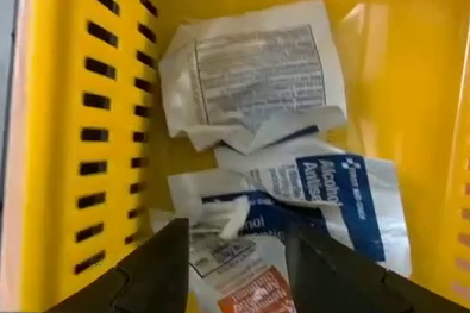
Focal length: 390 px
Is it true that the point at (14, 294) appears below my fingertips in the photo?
yes

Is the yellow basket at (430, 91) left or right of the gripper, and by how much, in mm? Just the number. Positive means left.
-54

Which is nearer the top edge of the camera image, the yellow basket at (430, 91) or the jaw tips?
the yellow basket at (430, 91)

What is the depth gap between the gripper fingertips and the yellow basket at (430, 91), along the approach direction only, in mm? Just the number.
15

